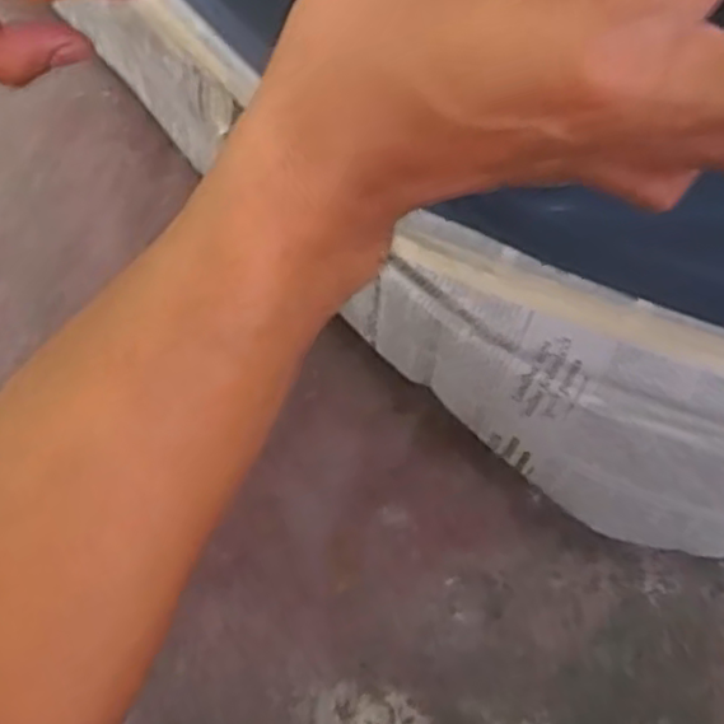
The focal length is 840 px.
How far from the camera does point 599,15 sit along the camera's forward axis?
18.4 cm

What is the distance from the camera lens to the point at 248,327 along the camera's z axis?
0.23 metres

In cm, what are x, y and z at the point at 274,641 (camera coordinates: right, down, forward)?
(-6.3, 20.1, 58.9)

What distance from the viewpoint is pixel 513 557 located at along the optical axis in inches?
24.18

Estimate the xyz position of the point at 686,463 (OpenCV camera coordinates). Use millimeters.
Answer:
(184, 58, 477)

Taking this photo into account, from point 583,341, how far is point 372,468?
21.7 cm

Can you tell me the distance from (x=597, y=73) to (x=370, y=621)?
0.48 metres

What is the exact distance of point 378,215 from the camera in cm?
22.9

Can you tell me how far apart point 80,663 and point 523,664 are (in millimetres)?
421

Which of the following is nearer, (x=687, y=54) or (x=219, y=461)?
(x=687, y=54)

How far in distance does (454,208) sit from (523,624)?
0.31 metres

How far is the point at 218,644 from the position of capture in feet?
1.94

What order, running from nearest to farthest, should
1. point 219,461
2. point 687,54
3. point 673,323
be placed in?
point 687,54, point 219,461, point 673,323

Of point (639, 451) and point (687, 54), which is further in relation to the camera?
point (639, 451)

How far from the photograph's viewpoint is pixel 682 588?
60.8cm

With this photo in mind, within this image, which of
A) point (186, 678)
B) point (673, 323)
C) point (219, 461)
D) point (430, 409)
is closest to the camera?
point (219, 461)

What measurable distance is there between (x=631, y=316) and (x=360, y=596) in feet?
0.92

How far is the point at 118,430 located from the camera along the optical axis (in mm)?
234

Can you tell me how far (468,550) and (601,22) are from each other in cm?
47.9

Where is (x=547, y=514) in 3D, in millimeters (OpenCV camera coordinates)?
(138, 114, 621)

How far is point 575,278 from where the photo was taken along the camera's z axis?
1.520 ft

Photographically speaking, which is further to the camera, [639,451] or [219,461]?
[639,451]

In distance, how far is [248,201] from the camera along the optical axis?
217mm
